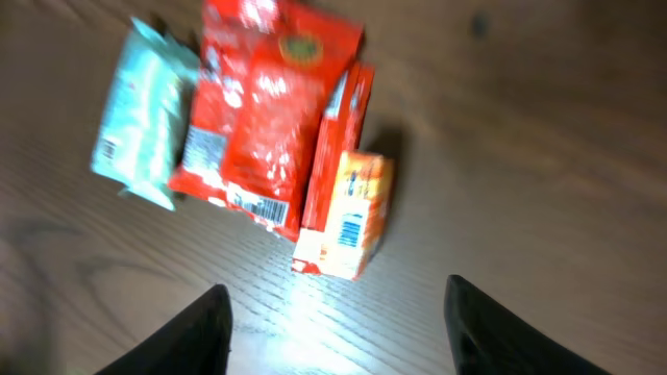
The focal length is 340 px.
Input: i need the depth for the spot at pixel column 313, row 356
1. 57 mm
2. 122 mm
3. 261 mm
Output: 3. 261 mm
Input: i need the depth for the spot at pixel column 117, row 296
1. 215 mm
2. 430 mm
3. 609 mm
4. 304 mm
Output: 4. 304 mm
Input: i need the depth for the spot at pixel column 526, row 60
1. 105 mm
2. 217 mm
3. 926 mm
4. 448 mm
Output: 2. 217 mm
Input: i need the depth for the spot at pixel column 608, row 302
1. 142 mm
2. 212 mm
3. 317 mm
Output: 2. 212 mm
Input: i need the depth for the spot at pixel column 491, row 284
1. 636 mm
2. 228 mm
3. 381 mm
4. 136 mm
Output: 2. 228 mm
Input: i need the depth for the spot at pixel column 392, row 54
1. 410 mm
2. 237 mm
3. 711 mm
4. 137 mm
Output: 2. 237 mm
